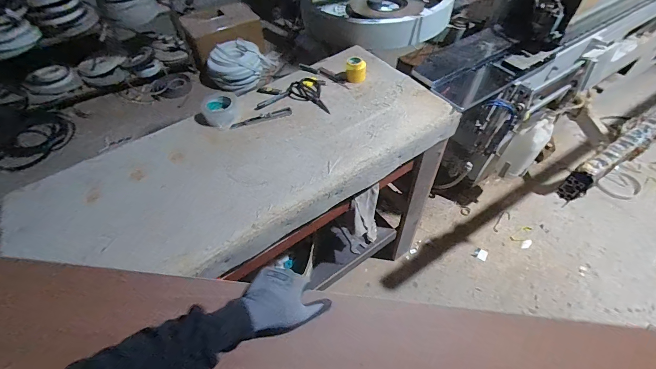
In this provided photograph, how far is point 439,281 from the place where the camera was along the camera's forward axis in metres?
1.61

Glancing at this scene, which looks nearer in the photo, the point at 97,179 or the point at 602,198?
the point at 97,179

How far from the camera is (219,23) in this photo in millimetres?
2496

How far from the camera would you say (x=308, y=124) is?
3.098ft

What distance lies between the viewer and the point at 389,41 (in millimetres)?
1232

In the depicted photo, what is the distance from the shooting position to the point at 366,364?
1.984 feet

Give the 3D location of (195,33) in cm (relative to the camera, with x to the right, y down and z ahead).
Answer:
(-103.2, -117.5, 238.7)

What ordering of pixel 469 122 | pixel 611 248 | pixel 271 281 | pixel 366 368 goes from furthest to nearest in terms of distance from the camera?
pixel 611 248 > pixel 469 122 > pixel 366 368 > pixel 271 281

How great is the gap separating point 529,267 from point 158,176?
1770 millimetres

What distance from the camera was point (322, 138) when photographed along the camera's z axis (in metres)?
0.90

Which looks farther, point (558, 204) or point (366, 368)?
point (558, 204)

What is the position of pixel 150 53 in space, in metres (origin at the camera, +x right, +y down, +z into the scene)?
(-1.286, -0.953, 2.230)

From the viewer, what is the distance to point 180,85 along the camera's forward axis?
2.54 meters

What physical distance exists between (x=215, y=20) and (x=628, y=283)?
3145 millimetres

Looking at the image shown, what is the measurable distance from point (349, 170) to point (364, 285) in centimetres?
93.9

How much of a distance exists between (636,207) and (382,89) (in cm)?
186.2

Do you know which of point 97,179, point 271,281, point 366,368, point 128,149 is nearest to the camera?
point 271,281

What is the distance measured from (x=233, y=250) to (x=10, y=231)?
21.98 inches

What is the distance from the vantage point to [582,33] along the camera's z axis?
1158 mm

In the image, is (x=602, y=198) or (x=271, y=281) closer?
(x=271, y=281)

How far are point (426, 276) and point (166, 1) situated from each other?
2.38 m

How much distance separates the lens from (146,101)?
2.40 metres

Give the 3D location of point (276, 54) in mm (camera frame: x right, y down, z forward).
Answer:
(-444, -1121, 2640)
